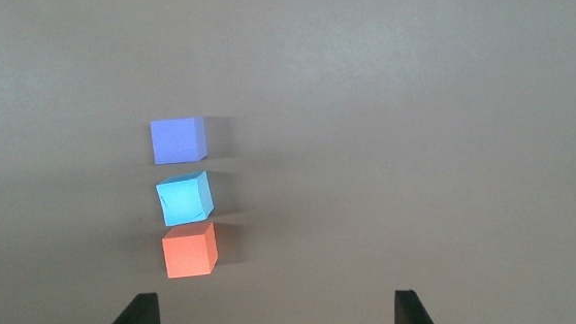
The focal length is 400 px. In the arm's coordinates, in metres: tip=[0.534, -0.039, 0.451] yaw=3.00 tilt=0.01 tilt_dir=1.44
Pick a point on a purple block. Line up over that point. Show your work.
Purple block: at (178, 140)
Where the gripper would land: (294, 154)
Offset right in the picture: about -0.158 m
Offset up in the picture: about 0.029 m
Picture right, in the arm's axes = (cos(yaw), sin(yaw)) = (cos(3.00), sin(3.00)) = (-0.990, 0.141)
Picture up, in the arm's axes = (-sin(yaw), cos(yaw)) = (-0.141, -0.990)
Move = offset right * picture right + offset up * picture up = -0.158 * (-0.990, 0.141) + 0.029 * (-0.141, -0.990) = (0.152, -0.051) m
Target = tip + move = (0.534, -0.039) + (0.152, -0.051) = (0.686, -0.090) m
Length of the move = sqrt(0.152^2 + (-0.051)^2) = 0.160 m
Lined up before moving (within 0.02 m)? 0.160 >= 0.02, so no
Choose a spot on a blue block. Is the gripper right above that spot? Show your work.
Blue block: at (184, 199)
Where the gripper would land: (294, 154)
Offset right in the picture: about -0.153 m
Offset up in the picture: about -0.054 m
Picture right, in the arm's axes = (cos(yaw), sin(yaw)) = (cos(3.00), sin(3.00)) = (-0.990, 0.141)
Picture up, in the arm's axes = (-sin(yaw), cos(yaw)) = (-0.141, -0.990)
Move = offset right * picture right + offset up * picture up = -0.153 * (-0.990, 0.141) + (-0.054) * (-0.141, -0.990) = (0.159, 0.032) m
Target = tip + move = (0.534, -0.039) + (0.159, 0.032) = (0.693, -0.007) m
Length of the move = sqrt(0.159^2 + 0.032^2) = 0.162 m
Lined up (within 0.02 m)? 0.162 >= 0.02, so no
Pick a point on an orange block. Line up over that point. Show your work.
Orange block: at (188, 251)
Where the gripper would land: (294, 154)
Offset right in the picture: about -0.152 m
Offset up in the picture: about -0.130 m
Picture right, in the arm's axes = (cos(yaw), sin(yaw)) = (cos(3.00), sin(3.00)) = (-0.990, 0.141)
Picture up, in the arm's axes = (-sin(yaw), cos(yaw)) = (-0.141, -0.990)
Move = offset right * picture right + offset up * picture up = -0.152 * (-0.990, 0.141) + (-0.130) * (-0.141, -0.990) = (0.169, 0.107) m
Target = tip + move = (0.534, -0.039) + (0.169, 0.107) = (0.703, 0.068) m
Length of the move = sqrt(0.169^2 + 0.107^2) = 0.200 m
Lined up before moving (within 0.02 m)? 0.200 >= 0.02, so no
